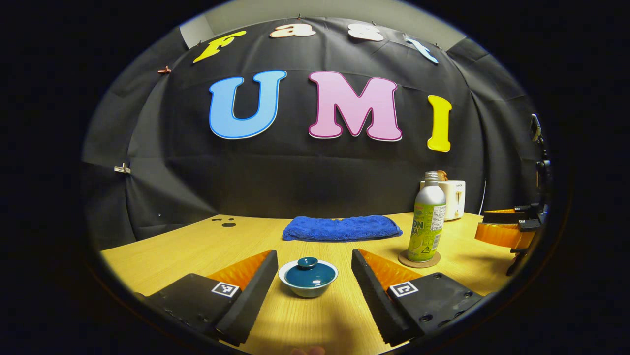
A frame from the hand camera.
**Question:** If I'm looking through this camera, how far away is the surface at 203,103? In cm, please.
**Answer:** about 45.6 cm

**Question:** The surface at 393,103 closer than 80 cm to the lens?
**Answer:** yes

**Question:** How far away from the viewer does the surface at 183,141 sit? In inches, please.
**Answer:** about 18.6 in

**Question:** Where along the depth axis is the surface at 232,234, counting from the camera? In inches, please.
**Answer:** about 15.6 in

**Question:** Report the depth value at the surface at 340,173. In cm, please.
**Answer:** about 55.6 cm

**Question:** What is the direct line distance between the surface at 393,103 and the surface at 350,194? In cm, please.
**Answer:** about 44.9 cm

